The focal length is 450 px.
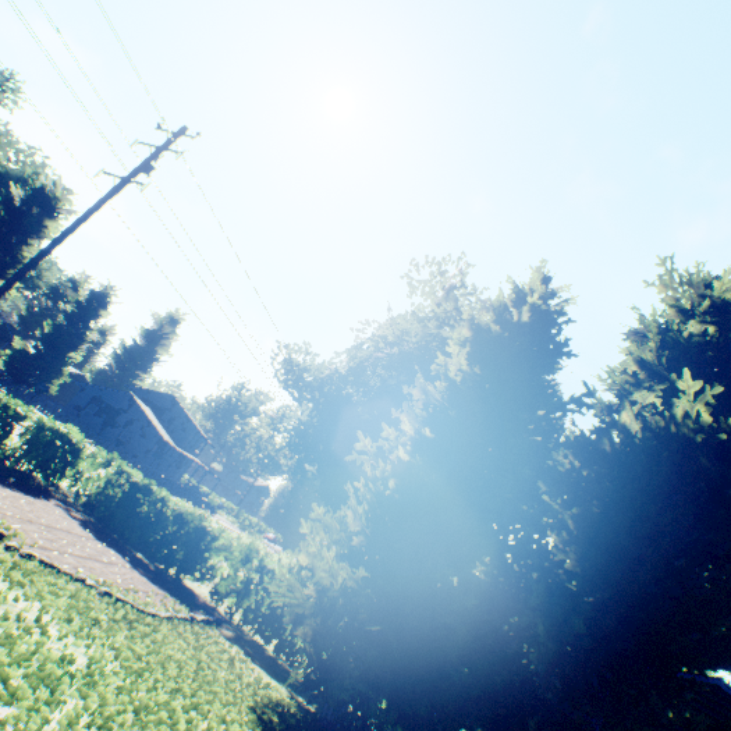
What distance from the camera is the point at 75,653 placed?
587 cm

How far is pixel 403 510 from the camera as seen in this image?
9.60 meters

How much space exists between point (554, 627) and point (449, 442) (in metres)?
4.08

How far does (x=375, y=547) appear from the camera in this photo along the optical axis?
9.70m

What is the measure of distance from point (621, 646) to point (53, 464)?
16.6m

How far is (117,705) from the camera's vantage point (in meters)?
5.33

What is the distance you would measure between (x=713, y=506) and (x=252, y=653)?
10379 millimetres

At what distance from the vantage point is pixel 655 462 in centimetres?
902

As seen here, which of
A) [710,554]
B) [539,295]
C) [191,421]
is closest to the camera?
[710,554]

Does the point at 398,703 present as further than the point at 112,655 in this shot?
Yes

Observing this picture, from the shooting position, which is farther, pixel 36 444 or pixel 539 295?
pixel 36 444

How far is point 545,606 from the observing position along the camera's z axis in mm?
7600

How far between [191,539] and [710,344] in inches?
565

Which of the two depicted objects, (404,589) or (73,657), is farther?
(404,589)

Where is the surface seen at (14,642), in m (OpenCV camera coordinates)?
(-4.06, 3.22, 5.18)

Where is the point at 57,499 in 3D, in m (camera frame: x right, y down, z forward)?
(-9.44, 4.12, 13.72)

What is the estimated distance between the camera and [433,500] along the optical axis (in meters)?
9.28

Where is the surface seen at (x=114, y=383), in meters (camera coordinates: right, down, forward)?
(-42.14, 3.15, 75.22)

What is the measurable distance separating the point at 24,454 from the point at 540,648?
14.4m

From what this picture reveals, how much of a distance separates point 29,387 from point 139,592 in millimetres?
50990

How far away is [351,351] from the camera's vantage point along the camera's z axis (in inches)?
1117

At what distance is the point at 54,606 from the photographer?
6725mm

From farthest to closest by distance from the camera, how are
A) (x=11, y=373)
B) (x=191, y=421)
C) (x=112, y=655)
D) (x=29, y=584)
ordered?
(x=191, y=421)
(x=11, y=373)
(x=29, y=584)
(x=112, y=655)
